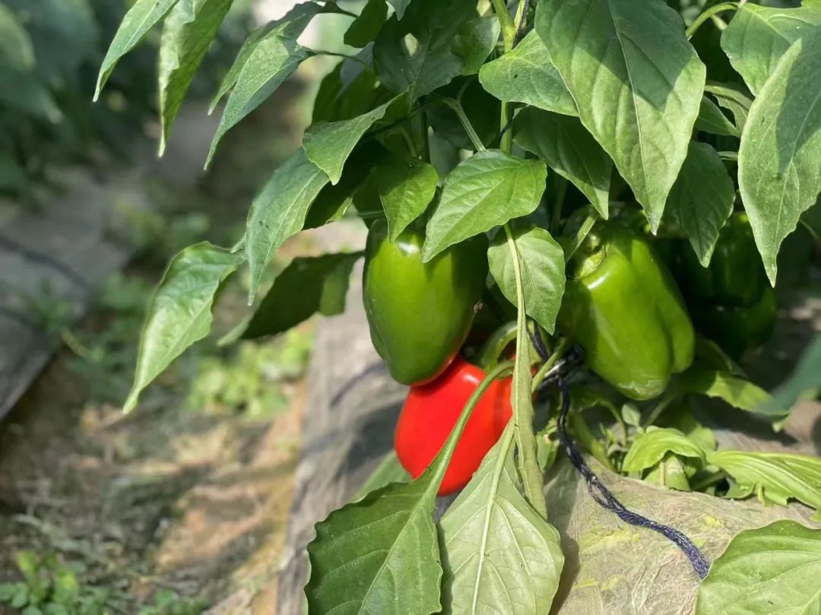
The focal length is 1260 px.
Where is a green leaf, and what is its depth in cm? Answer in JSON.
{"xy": [181, 309], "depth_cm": 69.6}
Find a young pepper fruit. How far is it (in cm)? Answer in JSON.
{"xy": [626, 312], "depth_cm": 66.8}
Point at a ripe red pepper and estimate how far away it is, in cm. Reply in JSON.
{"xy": [442, 418], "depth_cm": 72.4}
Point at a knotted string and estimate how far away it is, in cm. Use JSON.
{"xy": [611, 499], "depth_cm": 66.9}
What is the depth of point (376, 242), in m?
0.67
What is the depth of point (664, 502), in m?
0.66
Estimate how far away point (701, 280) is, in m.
0.78
